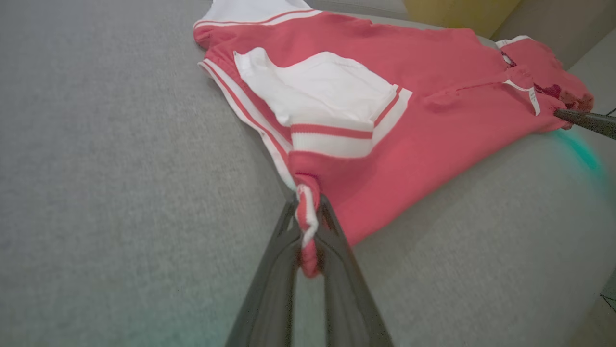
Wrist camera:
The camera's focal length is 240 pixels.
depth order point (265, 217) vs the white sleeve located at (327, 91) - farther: The white sleeve located at (327, 91)
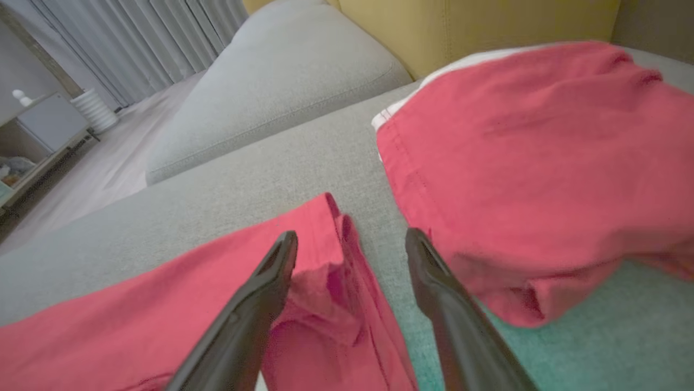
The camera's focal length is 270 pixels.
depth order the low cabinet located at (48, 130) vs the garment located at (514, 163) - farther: The low cabinet
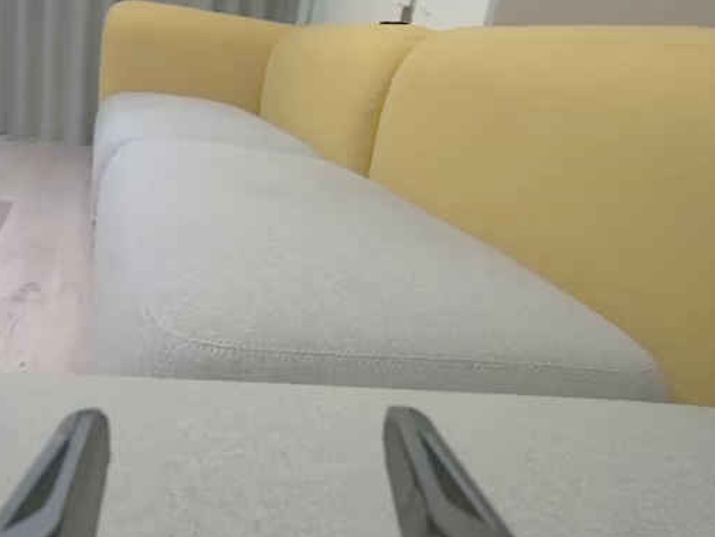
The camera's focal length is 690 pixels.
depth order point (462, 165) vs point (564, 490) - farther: Point (462, 165)
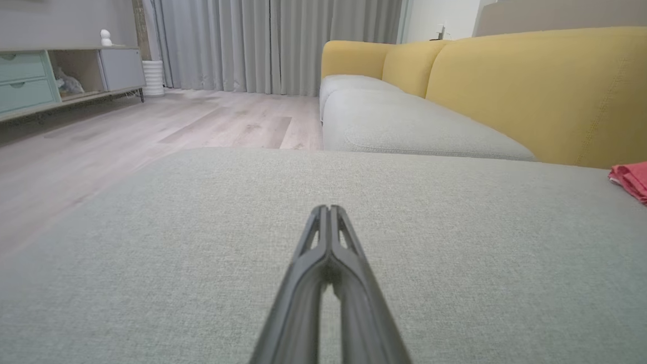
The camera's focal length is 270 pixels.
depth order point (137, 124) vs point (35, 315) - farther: Point (137, 124)
